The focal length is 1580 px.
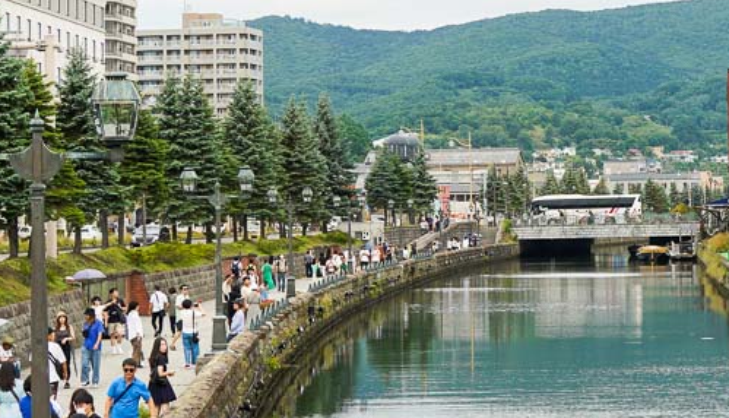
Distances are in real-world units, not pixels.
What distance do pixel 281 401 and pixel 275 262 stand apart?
1435 inches

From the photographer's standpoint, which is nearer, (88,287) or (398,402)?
(398,402)

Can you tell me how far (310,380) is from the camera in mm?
45276

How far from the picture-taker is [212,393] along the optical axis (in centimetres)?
2829

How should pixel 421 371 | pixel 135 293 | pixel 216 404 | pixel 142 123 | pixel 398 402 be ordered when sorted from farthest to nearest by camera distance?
pixel 142 123, pixel 135 293, pixel 421 371, pixel 398 402, pixel 216 404

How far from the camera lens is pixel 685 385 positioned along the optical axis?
41913mm

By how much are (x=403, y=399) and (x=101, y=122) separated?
76.8 feet

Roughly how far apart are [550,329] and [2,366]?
138 feet

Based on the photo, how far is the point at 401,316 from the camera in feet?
235

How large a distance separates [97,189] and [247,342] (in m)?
24.5

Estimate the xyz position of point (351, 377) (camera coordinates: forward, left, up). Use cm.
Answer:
(4561, 37, -485)

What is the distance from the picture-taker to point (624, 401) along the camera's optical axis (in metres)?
38.6

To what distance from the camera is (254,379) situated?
3870 centimetres

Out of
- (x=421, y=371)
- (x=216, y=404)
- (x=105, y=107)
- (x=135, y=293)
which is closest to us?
(x=105, y=107)

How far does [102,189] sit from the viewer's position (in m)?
61.8

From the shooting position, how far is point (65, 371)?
1107 inches

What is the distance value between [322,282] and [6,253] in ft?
48.6

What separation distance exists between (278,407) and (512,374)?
9.13m

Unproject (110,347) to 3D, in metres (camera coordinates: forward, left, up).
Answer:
(41.70, 6.60, -3.59)

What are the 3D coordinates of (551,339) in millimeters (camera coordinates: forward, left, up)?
(57618, -6841, -4788)

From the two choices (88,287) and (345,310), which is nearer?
(88,287)

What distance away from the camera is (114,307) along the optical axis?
132ft

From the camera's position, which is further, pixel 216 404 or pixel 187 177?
pixel 187 177
